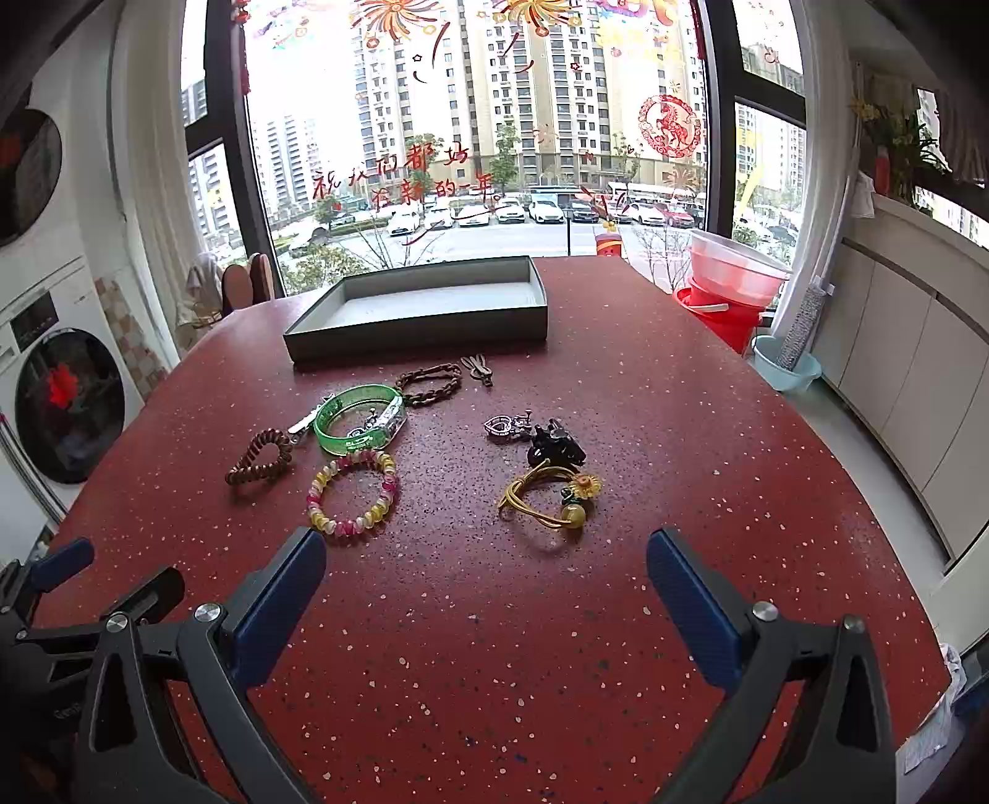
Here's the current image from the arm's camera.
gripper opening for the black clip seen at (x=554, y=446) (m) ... 0.030
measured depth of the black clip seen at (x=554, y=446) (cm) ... 23.5
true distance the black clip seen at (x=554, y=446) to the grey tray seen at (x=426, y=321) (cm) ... 20.5
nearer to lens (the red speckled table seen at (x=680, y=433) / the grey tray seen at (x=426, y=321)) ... red speckled table
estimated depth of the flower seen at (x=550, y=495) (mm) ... 226
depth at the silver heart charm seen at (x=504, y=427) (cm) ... 27.4
